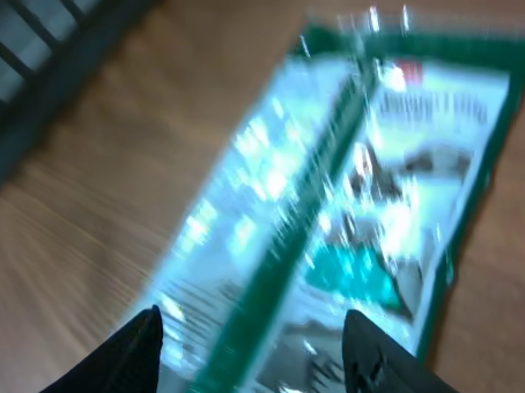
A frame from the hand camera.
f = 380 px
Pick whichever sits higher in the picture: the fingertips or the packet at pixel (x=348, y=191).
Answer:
the packet at pixel (x=348, y=191)
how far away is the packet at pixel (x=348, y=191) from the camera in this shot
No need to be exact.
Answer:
19 cm
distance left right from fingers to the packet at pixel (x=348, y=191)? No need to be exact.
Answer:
5 cm right
